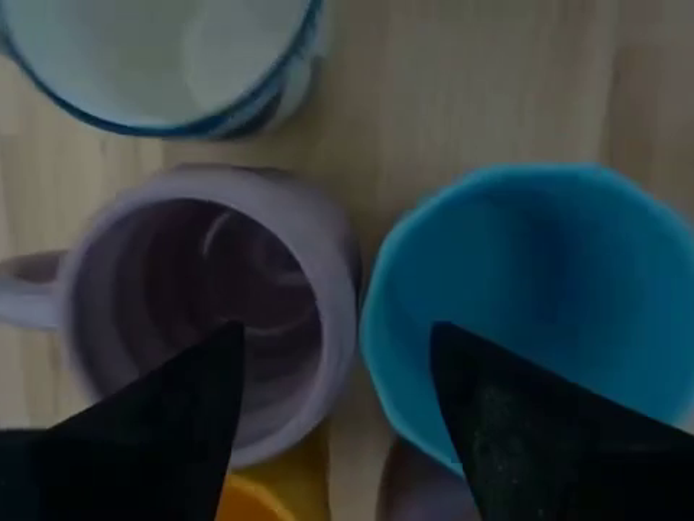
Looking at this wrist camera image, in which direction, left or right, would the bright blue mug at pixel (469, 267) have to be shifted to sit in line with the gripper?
Left

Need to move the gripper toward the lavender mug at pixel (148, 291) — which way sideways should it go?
Left

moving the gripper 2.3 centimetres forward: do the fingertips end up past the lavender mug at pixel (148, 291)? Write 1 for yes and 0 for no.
0

